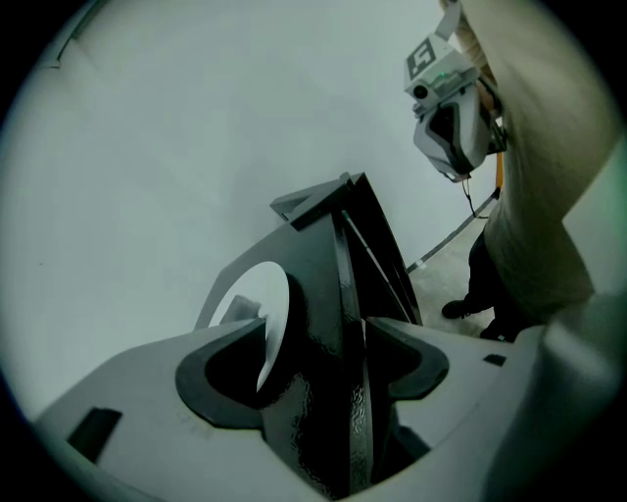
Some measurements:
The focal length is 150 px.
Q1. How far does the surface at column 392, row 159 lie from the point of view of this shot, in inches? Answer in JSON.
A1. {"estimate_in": 21.1}

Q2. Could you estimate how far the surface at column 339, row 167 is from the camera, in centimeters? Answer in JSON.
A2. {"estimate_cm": 51.9}

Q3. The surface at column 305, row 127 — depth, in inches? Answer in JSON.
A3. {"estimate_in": 16.5}

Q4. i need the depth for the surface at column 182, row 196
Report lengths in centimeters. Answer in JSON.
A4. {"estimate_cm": 41.1}

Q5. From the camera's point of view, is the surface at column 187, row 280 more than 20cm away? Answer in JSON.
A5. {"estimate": true}

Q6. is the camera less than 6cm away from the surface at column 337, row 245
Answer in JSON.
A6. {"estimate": false}

